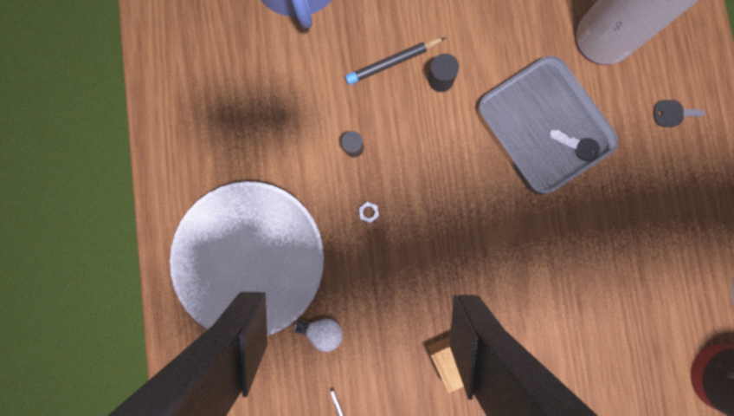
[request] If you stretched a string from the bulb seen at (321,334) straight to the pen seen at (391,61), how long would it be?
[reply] ~248 millimeters
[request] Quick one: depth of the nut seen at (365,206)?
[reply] ~390 millimeters
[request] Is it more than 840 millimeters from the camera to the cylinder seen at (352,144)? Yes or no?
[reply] No
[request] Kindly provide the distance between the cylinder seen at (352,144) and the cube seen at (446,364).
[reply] ~198 millimeters
